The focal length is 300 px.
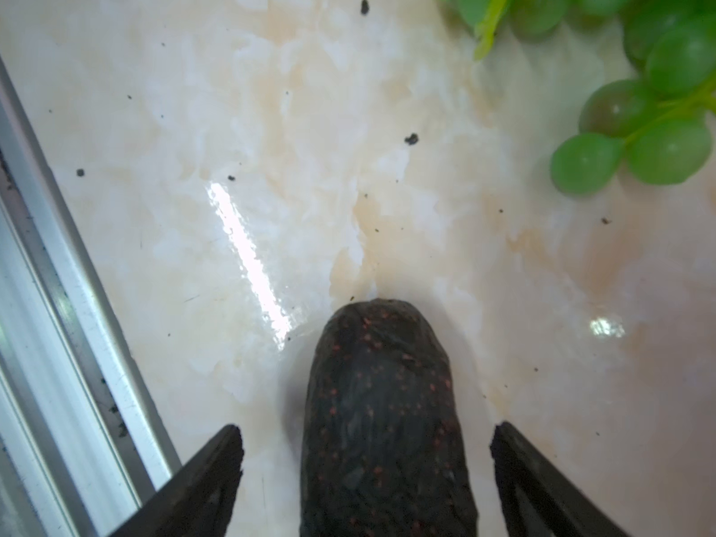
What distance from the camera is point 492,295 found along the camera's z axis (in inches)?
4.58

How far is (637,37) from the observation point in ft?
0.334

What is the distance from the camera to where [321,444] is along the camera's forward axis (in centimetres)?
7.8

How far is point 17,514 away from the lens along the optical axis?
0.125 m

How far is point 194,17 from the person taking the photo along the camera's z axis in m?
0.115

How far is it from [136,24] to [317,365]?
13.8 cm

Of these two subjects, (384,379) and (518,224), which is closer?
(384,379)

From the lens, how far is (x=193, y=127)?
11.8cm

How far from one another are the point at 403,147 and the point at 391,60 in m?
0.031

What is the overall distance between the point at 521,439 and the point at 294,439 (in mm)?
84

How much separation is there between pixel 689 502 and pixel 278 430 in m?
0.166

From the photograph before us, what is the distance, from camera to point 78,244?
121 millimetres

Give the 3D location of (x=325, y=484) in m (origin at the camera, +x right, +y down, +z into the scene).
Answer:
(-0.008, 0.049, 0.074)

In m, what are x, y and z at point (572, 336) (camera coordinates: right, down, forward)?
(0.084, 0.025, 0.116)

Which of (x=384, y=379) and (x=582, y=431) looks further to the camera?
(x=582, y=431)

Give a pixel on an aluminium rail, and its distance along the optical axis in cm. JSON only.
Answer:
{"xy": [31, 279], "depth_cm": 12.1}

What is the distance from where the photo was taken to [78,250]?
121 millimetres
